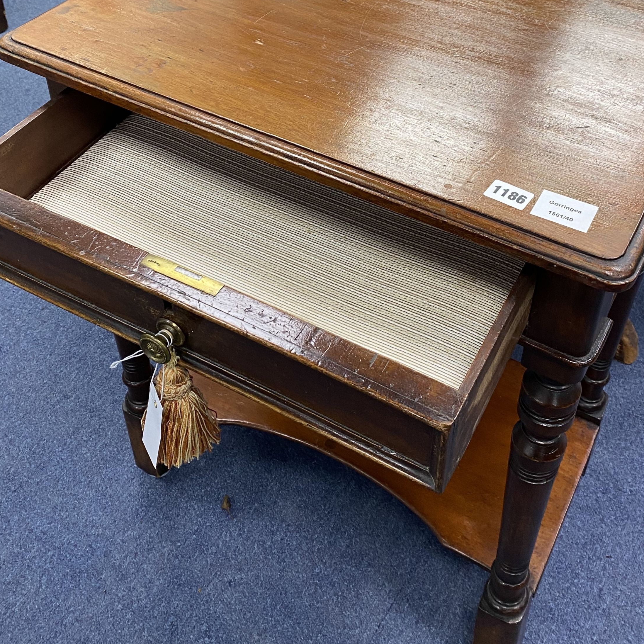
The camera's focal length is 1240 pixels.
1. Taking depth into account, what's the distance between the white paper tag located at <153, 424> and the drawer front panel located at <206, 338>? Round it.
Around 0.21 m.
2. How long is the white paper tag located at <153, 424> at its longest point? Round it.
Estimated 0.08 m.
3. Which one's further back, the drawer front panel located at <206, 338> or the white paper tag located at <153, 424>?
The white paper tag sits farther back.
4. What's the distance to the open drawer from the camera position? Round it.
I'd say 1.04 m.
